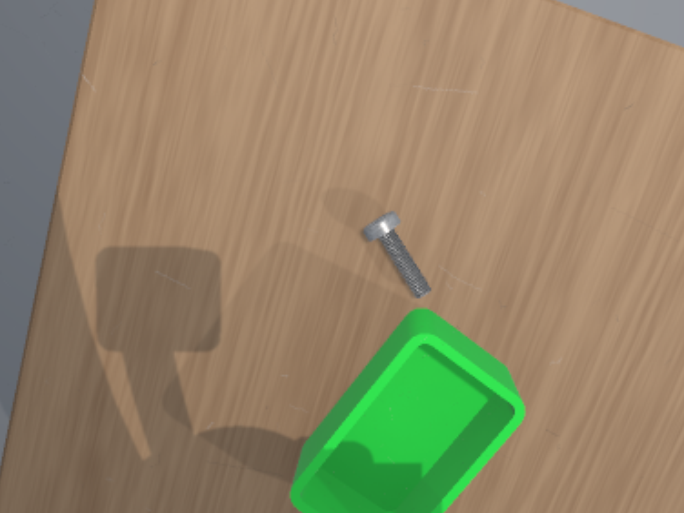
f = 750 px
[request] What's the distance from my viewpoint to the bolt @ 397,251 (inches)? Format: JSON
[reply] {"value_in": 11.9}
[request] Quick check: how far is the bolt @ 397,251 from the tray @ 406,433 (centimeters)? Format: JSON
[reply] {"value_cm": 8.4}
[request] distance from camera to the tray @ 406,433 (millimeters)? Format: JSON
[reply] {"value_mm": 325}
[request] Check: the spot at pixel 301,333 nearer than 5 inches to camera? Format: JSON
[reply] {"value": false}
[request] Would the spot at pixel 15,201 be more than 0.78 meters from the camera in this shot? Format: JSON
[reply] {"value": true}
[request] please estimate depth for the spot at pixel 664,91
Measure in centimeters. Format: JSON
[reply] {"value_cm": 29.4}
